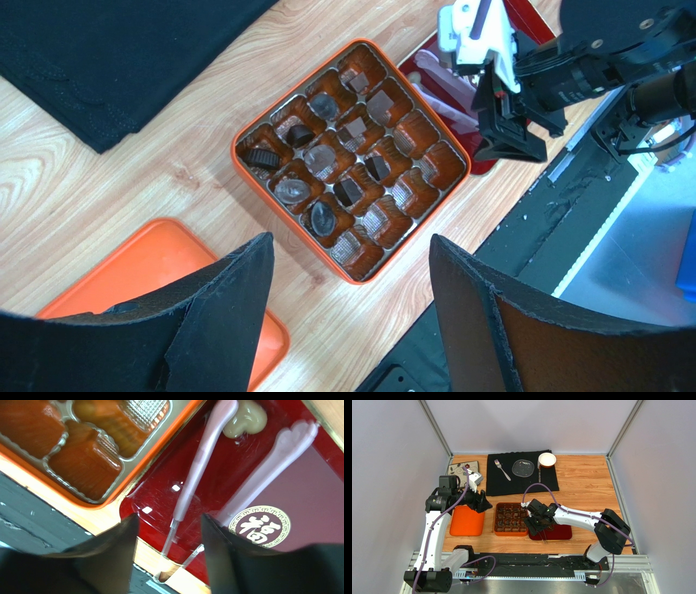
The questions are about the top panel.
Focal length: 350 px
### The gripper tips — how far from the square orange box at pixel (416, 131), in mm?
261

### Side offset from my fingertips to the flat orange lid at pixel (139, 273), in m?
0.201 left

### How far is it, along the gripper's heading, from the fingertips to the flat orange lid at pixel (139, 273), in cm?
7.5

